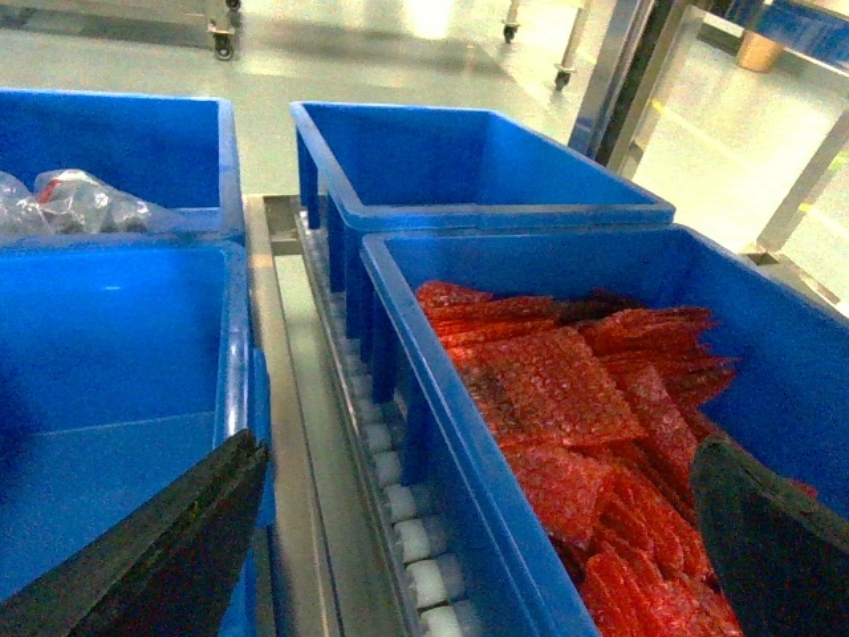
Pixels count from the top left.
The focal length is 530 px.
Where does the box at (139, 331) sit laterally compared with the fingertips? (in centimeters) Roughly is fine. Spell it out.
left: twenty-four centimetres

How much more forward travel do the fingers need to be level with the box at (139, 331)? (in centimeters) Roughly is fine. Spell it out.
twenty-seven centimetres

